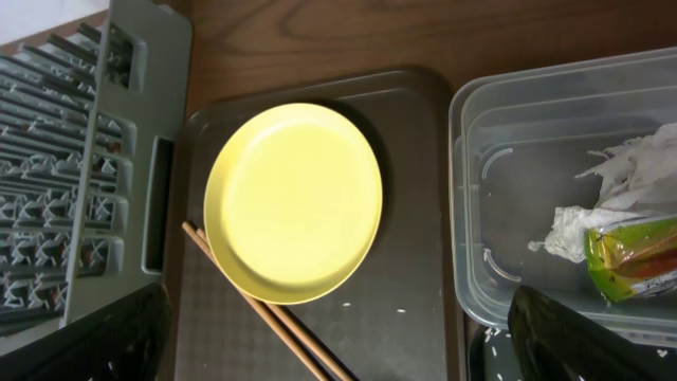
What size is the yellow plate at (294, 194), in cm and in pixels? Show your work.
Physical size ≈ 18.6 cm
Edges: (293, 104), (293, 303)
Size in pixels = 303 - 104 = 199 px
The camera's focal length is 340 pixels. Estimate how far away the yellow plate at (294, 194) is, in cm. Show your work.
Depth = focal length · physical size / size in pixels = 340 · 18.6 / 199 = 31.8 cm
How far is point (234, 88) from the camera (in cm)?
39.4
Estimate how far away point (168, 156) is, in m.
0.39
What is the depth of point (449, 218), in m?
0.28
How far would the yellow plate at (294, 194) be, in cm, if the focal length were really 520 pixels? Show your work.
Depth = focal length · physical size / size in pixels = 520 · 18.6 / 199 = 48.6 cm
